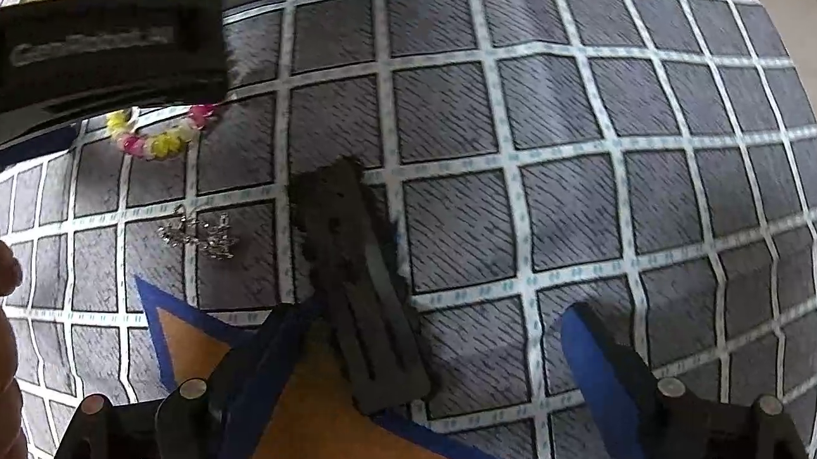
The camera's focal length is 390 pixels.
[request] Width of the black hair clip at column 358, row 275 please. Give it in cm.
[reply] About 2.7 cm
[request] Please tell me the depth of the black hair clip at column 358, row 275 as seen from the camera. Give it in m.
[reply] About 0.118 m
